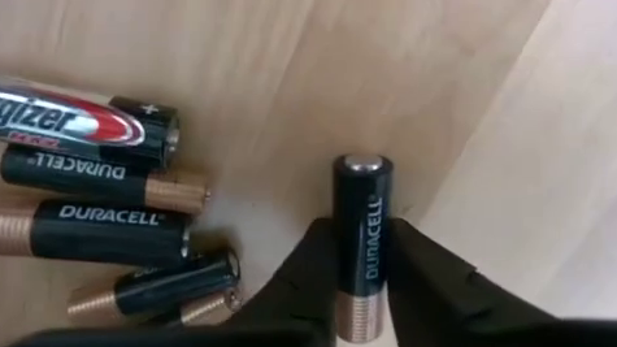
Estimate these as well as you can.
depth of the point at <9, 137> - 8.2 centimeters
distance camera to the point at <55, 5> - 8.2 centimeters
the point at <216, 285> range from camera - 10.2 centimeters
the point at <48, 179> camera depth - 8.9 centimeters
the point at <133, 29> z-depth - 8.5 centimeters
